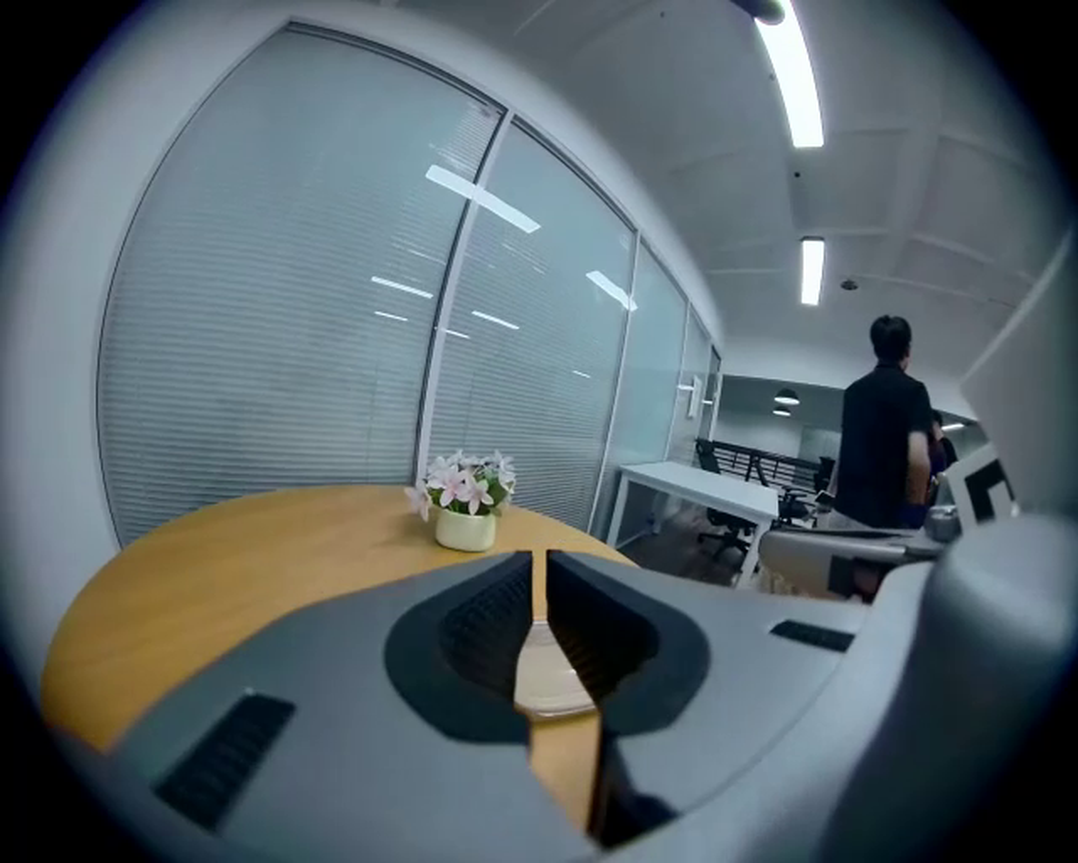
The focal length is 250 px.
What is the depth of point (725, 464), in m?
3.993
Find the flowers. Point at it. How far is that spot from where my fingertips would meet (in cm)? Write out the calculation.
Where the fingertips would meet: pixel (557, 548), depth ≈ 11.0 cm
Flowers: pixel (462, 486), depth ≈ 44.7 cm
Forward = object depth − fingertip depth = 44.7 − 11.0 = 33.7 cm
Right of the fingertips ≈ -14.9 cm
Down from the fingertips ≈ 4.6 cm
Total distance = √(forward² + right² + down²) = √(33.7² + (-14.9)² + 4.6²) = 37.1 cm
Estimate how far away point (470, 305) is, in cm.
81.2
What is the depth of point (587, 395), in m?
1.312
